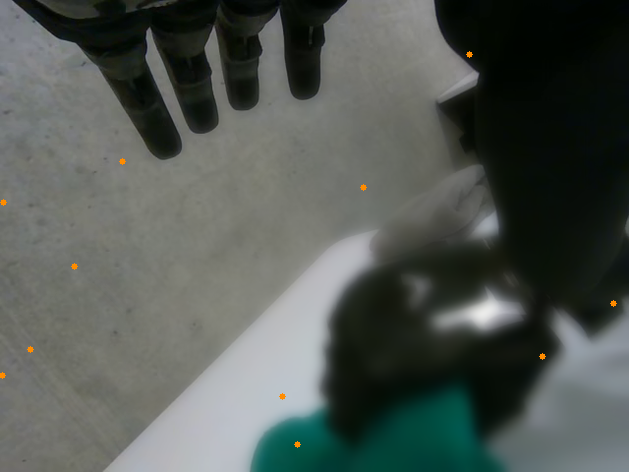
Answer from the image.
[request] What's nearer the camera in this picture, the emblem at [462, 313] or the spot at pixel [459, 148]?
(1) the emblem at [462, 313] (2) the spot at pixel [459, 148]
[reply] (1) the emblem at [462, 313]
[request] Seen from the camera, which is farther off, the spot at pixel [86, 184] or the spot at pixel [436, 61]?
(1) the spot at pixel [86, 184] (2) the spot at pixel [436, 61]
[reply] (2) the spot at pixel [436, 61]
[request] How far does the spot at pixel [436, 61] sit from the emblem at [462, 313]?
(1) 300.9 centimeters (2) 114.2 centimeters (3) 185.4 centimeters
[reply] (3) 185.4 centimeters
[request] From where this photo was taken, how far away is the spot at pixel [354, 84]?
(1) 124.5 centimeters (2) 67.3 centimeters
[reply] (1) 124.5 centimeters
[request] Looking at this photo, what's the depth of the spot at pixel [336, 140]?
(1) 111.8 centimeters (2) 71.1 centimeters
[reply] (1) 111.8 centimeters
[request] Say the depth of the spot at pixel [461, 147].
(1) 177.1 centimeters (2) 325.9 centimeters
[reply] (1) 177.1 centimeters
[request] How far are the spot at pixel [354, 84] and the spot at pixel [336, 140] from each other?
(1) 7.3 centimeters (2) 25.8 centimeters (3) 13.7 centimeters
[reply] (2) 25.8 centimeters
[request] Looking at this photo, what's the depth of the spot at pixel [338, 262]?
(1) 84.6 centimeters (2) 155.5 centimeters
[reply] (1) 84.6 centimeters
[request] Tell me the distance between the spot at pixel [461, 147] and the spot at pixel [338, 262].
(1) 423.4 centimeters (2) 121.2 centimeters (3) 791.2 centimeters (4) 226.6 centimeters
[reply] (2) 121.2 centimeters
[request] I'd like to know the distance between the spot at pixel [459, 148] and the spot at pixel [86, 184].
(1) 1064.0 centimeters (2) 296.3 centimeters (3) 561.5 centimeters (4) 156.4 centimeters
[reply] (4) 156.4 centimeters
